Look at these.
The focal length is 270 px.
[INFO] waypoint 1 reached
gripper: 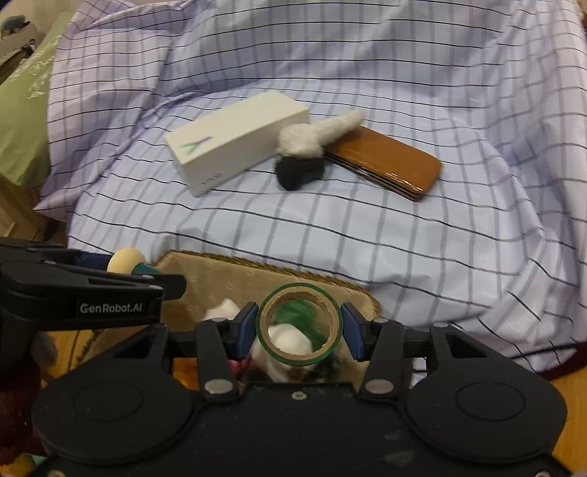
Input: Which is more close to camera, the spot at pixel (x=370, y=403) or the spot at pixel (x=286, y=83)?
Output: spot at pixel (x=370, y=403)
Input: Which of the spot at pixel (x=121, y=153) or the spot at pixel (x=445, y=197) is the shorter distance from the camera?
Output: spot at pixel (x=445, y=197)
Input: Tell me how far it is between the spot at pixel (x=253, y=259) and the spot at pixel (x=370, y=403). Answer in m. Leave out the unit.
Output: 0.226
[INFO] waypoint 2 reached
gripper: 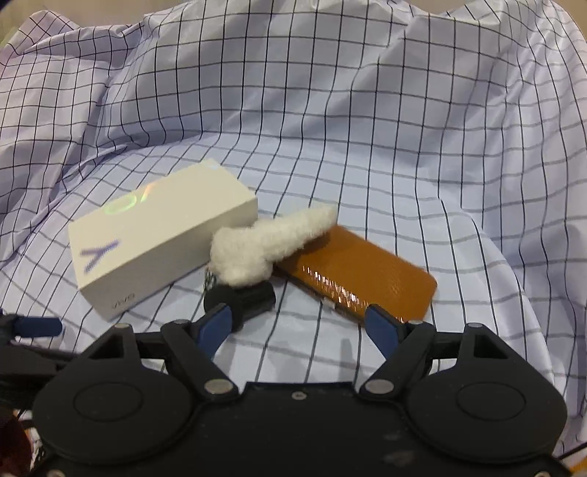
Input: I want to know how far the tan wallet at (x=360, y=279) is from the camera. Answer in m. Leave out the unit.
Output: 0.226
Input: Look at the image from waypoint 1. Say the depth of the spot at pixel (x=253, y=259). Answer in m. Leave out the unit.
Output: 0.268
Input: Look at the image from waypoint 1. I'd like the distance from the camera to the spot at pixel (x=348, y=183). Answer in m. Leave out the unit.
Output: 0.301
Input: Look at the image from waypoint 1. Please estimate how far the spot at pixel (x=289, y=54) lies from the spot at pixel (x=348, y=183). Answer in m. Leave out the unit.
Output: 0.338
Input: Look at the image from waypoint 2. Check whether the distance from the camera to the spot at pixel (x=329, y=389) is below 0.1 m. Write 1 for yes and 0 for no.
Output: 1
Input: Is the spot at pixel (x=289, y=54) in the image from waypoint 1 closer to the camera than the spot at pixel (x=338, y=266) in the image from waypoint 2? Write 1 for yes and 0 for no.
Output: 0
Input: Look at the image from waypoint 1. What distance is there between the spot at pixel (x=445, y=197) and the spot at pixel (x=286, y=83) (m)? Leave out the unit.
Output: 0.379
